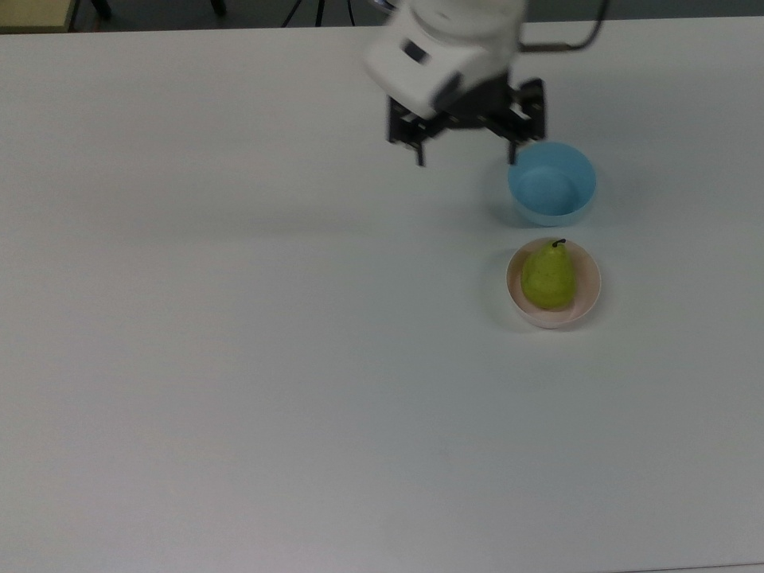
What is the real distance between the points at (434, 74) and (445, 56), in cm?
1.6
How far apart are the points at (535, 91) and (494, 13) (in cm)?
14.1
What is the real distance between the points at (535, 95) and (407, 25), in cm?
14.9
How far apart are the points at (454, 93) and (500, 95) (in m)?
0.043
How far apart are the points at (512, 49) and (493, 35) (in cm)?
3.7
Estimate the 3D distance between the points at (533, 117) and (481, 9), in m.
0.167
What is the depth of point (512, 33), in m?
0.532
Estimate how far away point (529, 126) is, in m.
0.680
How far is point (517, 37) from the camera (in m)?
0.546
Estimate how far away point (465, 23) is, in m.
0.502
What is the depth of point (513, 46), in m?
0.549
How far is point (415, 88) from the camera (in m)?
0.519
